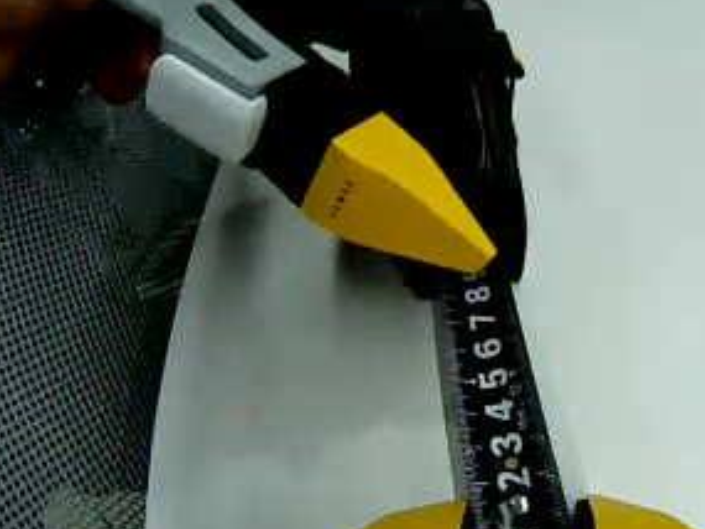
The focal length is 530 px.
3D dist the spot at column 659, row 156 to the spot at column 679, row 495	13.7 cm.
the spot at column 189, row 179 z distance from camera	28.5 cm.
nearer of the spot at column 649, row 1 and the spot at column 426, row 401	The spot at column 426, row 401.
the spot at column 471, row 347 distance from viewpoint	14.8 cm.
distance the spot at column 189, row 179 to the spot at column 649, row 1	30.7 cm.
